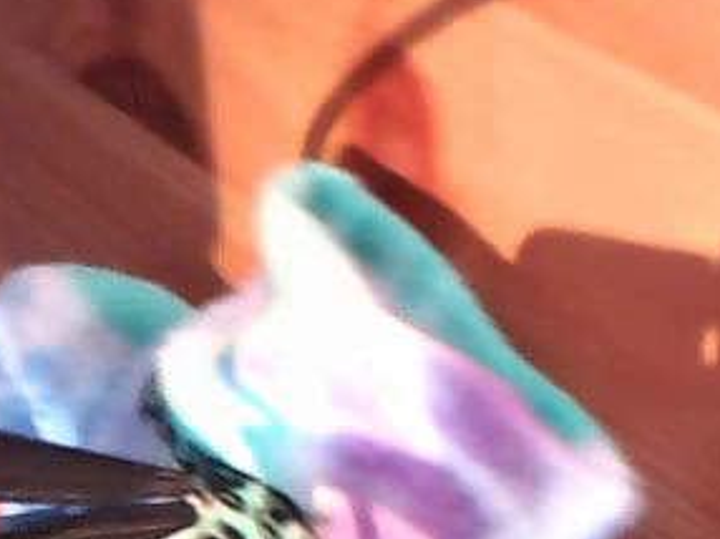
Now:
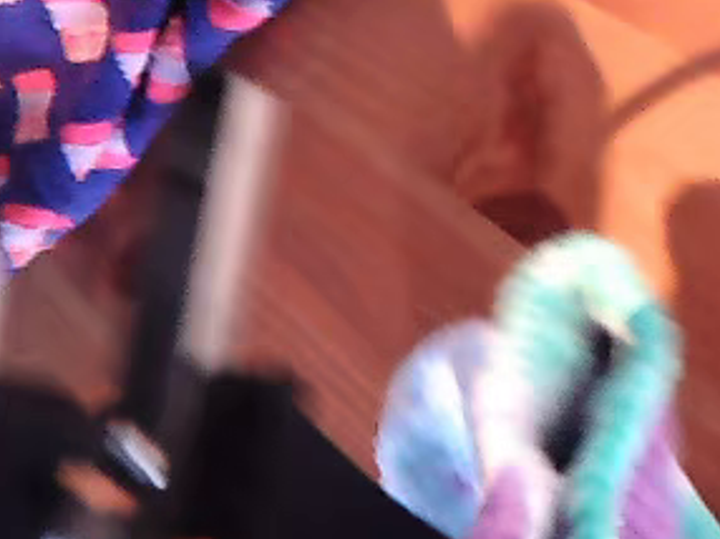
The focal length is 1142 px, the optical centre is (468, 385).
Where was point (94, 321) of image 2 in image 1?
out of view
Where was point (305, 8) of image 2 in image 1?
out of view
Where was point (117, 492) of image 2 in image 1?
out of view
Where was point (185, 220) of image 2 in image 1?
moved
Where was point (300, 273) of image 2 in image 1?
out of view
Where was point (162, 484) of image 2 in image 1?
out of view
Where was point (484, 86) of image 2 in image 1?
out of view
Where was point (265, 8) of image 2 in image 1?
out of view
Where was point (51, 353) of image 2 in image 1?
out of view
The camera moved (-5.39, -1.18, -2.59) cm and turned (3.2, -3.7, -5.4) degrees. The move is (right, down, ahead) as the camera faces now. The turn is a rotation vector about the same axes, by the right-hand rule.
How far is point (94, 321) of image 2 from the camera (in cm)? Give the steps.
Match in image 1: out of view, so can't triangulate
Depth ≈ 33.2 cm
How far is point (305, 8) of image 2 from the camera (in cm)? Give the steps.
Match in image 1: out of view, so can't triangulate
Depth ≈ 26.9 cm
